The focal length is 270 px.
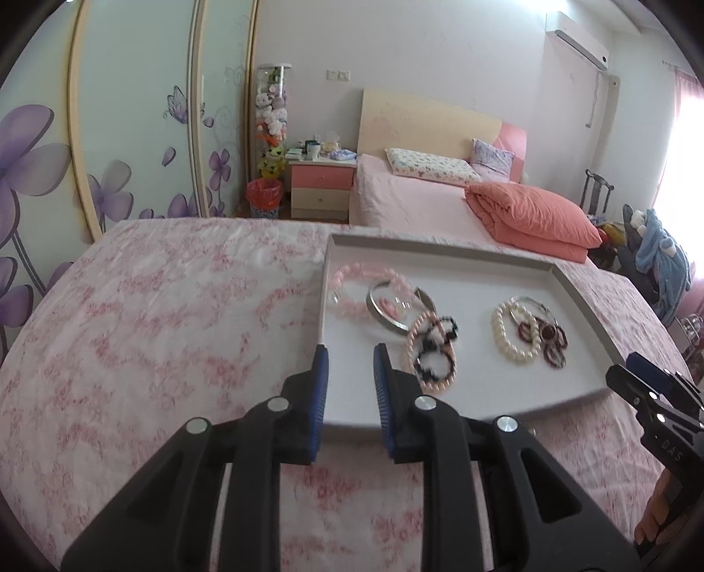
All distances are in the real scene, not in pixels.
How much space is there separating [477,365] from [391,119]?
6.704 ft

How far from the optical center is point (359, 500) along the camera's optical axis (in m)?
0.12

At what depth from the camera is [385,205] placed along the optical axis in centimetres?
122.9

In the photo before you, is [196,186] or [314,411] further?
[196,186]

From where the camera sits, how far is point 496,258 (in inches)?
12.11

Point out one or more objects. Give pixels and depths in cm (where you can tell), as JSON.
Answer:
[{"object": "white pearl bracelet", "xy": [513, 339]}, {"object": "small pink pearl bracelet", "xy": [410, 350]}, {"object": "grey tray", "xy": [440, 249], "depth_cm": 30.1}, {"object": "silver bangle", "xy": [387, 308]}, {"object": "pink bead bracelet", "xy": [352, 275]}]

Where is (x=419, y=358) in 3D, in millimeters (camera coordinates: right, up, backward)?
(54, -57, -205)

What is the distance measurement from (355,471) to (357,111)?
2186 mm

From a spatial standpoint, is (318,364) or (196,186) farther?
(196,186)

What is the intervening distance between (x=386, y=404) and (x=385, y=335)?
0.15 meters

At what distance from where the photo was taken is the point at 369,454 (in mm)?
148

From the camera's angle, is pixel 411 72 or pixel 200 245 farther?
pixel 411 72

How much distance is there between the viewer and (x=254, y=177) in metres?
2.05

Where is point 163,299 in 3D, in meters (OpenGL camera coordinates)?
(-0.191, -0.013, -0.227)

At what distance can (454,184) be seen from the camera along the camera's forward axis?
63.98 inches

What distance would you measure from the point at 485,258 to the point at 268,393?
0.935ft

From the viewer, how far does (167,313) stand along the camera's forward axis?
214 millimetres

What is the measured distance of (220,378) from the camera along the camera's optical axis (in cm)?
17.7
